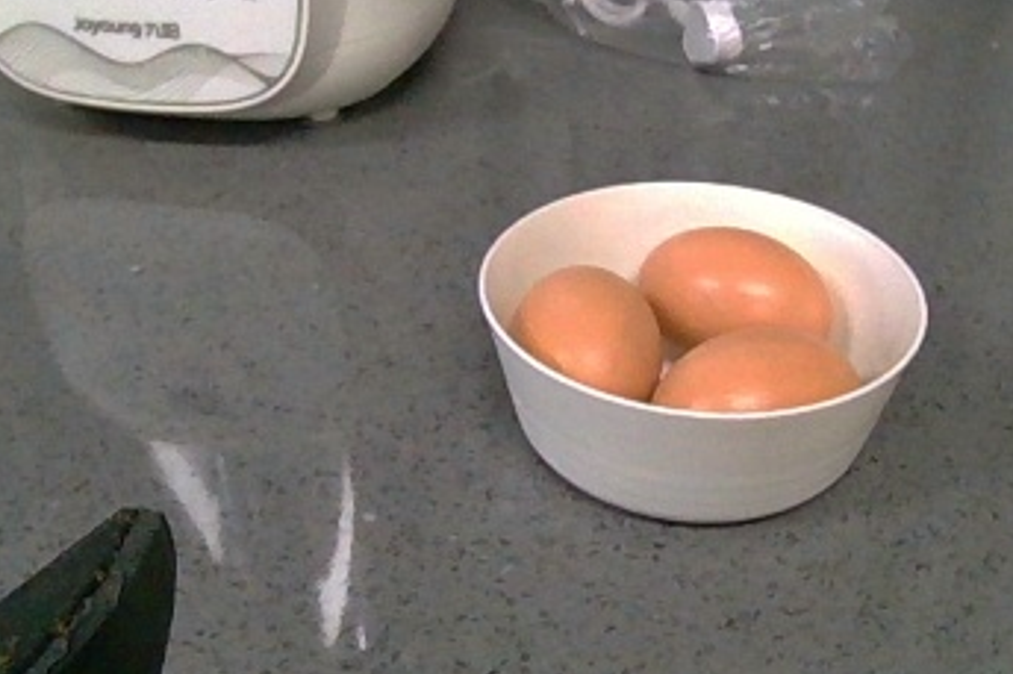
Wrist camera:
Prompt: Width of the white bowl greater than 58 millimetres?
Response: Yes

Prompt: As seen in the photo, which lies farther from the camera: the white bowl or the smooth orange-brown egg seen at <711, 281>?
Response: The smooth orange-brown egg

